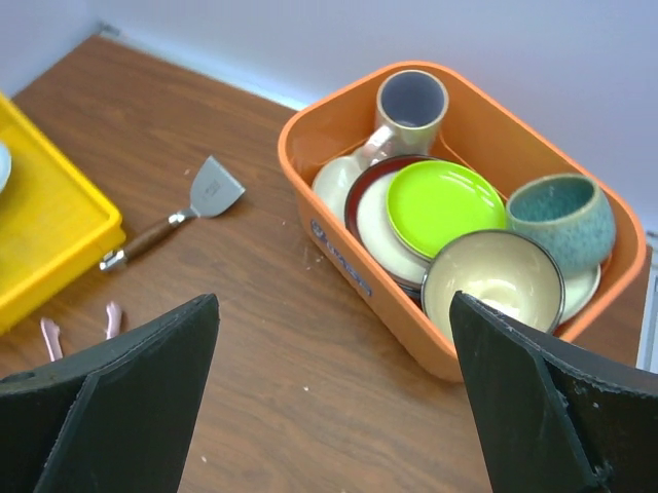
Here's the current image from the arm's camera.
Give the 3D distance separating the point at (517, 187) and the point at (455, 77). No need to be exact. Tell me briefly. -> About 167 mm.
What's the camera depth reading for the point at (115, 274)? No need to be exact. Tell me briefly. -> 568 mm.
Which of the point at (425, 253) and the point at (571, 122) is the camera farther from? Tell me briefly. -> I'd go with the point at (571, 122).
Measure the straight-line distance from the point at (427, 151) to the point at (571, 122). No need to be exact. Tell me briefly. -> Straight line: 201 mm.
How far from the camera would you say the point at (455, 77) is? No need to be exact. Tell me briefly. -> Looks like 525 mm.
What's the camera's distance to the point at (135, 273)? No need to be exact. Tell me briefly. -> It's roughly 570 mm from the lens.
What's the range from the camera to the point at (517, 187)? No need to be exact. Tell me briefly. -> Looks like 541 mm.
